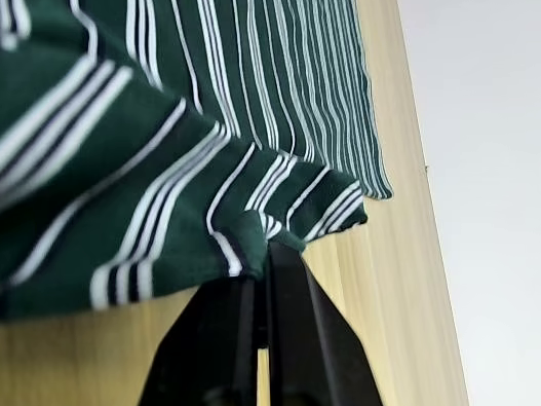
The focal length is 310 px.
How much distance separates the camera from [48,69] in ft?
0.28

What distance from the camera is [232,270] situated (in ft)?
0.26

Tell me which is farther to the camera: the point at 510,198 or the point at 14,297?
the point at 510,198

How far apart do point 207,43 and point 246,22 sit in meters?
0.04

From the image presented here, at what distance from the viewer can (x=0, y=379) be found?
3.11 inches

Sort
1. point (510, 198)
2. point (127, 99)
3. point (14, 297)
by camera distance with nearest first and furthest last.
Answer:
point (14, 297), point (127, 99), point (510, 198)

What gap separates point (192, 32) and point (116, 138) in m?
0.07

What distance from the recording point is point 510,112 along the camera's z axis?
22.62 inches

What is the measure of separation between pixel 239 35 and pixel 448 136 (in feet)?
1.88

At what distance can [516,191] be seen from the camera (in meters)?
0.56

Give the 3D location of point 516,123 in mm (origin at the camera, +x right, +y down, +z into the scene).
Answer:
(432, -138, 568)

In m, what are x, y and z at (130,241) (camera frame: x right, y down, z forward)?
(-0.045, 0.012, 0.099)

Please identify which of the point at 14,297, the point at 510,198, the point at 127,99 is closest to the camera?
the point at 14,297

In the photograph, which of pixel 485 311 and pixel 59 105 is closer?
pixel 59 105

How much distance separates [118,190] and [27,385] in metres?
0.06

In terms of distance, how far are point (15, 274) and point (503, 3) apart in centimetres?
81.5

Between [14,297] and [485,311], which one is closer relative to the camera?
[14,297]

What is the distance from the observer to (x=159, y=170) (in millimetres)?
113

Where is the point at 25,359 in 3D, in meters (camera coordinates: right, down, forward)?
(-0.070, 0.044, 0.084)

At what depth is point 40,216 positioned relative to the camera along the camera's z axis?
84mm

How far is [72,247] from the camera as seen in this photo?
3.50 inches

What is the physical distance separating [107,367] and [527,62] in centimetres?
75.1

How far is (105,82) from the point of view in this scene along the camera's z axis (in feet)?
0.31
